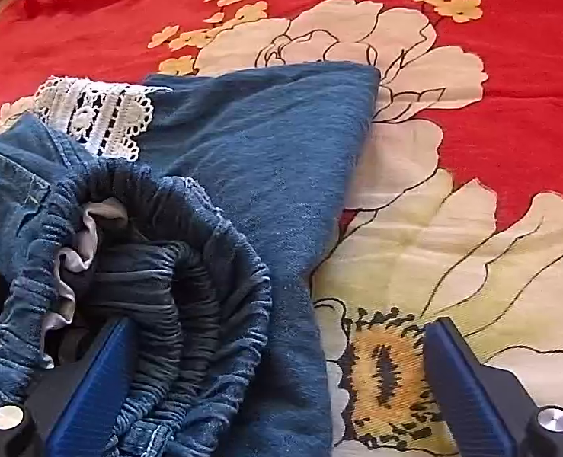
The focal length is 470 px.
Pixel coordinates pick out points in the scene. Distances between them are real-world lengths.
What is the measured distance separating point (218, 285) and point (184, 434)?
0.04 m

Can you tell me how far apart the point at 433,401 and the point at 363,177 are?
8.6 cm

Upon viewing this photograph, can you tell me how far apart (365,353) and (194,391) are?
0.162 feet

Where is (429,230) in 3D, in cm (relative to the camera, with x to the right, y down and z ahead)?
(4.8, 0.1, 14.7)

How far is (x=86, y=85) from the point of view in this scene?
201 millimetres

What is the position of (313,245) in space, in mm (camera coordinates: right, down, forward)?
(9, 5, 129)

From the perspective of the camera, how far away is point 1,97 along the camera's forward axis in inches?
12.30

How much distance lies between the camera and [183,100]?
0.19 meters

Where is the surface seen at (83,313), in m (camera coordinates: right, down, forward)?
(-0.048, 0.021, 0.105)

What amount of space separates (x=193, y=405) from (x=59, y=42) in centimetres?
36.8

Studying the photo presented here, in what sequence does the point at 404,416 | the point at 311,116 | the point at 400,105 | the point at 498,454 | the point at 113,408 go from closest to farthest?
the point at 498,454, the point at 113,408, the point at 404,416, the point at 311,116, the point at 400,105

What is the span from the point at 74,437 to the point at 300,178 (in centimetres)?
9.8

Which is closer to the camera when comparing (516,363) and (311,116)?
(516,363)

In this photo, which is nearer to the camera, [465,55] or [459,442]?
[459,442]

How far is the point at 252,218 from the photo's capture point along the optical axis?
0.14 m

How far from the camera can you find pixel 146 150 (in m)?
0.19

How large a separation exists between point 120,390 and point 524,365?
0.337 ft

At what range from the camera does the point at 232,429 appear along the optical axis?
0.10 m

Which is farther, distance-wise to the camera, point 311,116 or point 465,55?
point 465,55

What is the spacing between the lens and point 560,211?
13.6 cm

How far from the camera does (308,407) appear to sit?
103mm

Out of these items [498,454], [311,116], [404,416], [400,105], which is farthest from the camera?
[400,105]

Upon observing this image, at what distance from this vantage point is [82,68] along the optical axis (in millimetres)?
302
